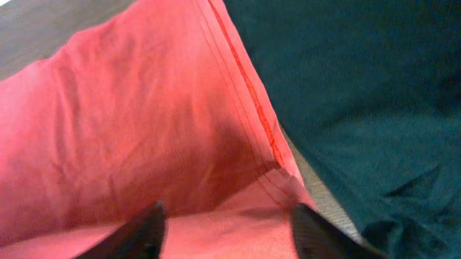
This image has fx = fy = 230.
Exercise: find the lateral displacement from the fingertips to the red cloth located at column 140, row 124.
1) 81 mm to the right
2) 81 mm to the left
2
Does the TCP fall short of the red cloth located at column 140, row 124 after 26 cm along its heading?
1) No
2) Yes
1
